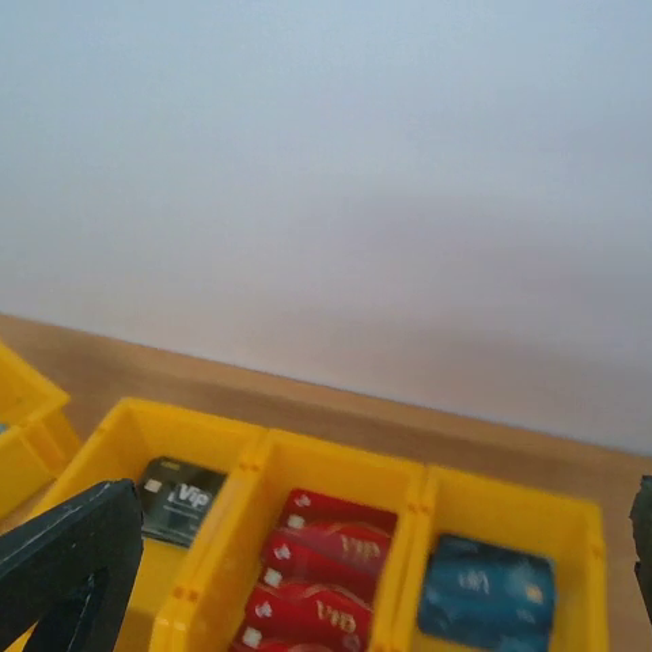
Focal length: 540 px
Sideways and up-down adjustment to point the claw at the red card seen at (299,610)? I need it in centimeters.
left: 5.9 cm, then down: 26.5 cm

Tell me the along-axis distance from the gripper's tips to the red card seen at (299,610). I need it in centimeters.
17.0 cm

